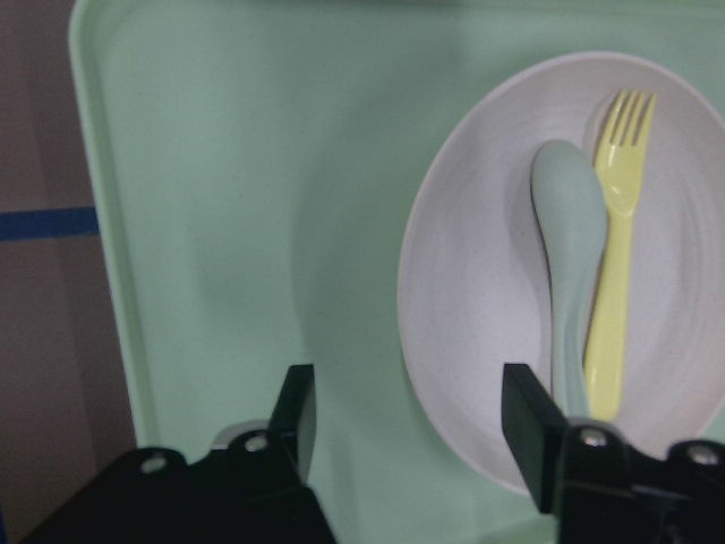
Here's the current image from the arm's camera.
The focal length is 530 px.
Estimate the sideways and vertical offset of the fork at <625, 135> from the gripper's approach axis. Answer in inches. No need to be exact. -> To center the fork at <625, 135> on the tool axis, the gripper moves 4 inches right and 3 inches up.
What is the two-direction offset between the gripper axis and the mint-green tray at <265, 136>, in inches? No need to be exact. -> It's 2 inches left and 3 inches up in the gripper's frame.
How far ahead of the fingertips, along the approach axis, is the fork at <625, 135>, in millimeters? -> Estimated 88 millimeters.
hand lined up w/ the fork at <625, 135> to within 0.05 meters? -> no
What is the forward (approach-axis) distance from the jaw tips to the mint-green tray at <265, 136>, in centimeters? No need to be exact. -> About 4 centimeters, forward only.
